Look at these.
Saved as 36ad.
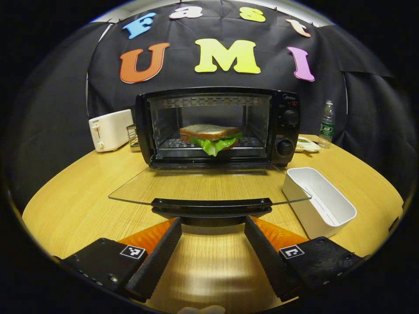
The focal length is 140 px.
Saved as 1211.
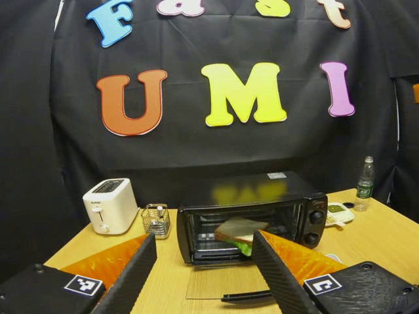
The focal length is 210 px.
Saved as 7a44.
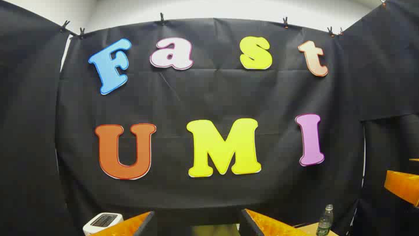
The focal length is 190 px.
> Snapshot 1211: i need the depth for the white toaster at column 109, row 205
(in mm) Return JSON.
{"estimate_mm": 522}
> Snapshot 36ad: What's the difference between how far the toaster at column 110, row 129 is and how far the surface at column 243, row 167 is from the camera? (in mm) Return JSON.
{"estimate_mm": 111}
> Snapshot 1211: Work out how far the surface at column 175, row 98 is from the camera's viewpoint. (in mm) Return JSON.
{"estimate_mm": 748}
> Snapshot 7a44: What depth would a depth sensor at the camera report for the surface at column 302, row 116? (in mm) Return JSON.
{"estimate_mm": 808}
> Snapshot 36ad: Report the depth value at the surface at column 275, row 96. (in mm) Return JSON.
{"estimate_mm": 204}
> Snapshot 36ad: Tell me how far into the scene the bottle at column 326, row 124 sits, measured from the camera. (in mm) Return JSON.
{"estimate_mm": 343}
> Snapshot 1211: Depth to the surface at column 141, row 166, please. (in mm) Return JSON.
{"estimate_mm": 765}
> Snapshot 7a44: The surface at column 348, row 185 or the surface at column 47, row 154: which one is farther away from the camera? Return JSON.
{"estimate": "surface at column 348, row 185"}
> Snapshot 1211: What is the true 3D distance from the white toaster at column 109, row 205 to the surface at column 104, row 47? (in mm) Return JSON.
{"estimate_mm": 734}
